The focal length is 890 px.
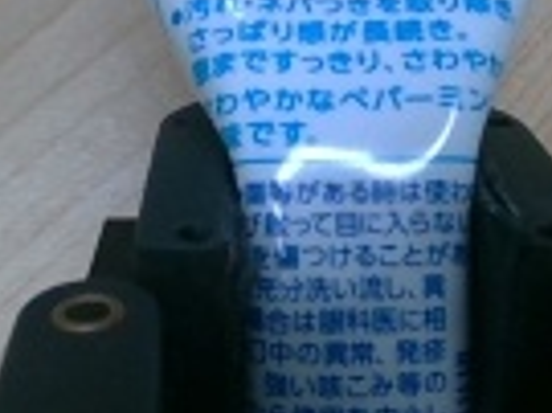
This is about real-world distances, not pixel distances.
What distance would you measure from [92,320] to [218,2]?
3.5 cm

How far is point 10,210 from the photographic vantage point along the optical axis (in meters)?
0.13

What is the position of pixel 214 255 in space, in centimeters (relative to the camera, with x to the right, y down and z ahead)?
(-0.5, 0.4, 7.6)

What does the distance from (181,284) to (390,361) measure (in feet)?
0.07

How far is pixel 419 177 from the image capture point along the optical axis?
88 mm

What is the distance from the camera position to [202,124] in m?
0.10

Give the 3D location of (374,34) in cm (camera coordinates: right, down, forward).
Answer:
(1.0, -1.7, 8.9)

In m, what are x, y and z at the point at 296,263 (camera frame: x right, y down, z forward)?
(0.002, 0.005, 0.087)

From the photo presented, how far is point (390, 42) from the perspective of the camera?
0.09 metres

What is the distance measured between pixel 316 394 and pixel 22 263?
6.2cm

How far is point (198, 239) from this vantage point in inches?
3.10

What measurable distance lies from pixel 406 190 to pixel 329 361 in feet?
0.06

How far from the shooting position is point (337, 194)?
8.7cm

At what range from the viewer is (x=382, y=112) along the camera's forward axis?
3.47 inches

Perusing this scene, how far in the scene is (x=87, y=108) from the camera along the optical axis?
13.5cm

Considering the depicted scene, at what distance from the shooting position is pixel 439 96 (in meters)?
0.09

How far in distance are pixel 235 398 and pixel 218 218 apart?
0.02m
